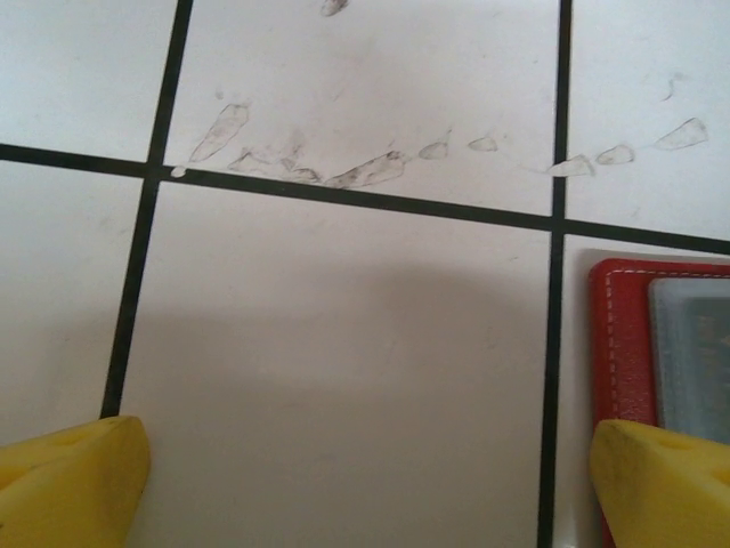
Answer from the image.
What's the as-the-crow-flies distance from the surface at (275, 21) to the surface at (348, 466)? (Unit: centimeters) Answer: Approximately 11 cm.
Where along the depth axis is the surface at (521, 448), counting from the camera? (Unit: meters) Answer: Approximately 0.10 m.
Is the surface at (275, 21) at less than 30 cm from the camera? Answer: Yes.
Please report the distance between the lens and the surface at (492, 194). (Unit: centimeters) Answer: Approximately 11 cm.
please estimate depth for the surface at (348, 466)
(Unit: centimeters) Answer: Approximately 10 cm.
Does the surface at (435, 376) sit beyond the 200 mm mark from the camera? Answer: No.
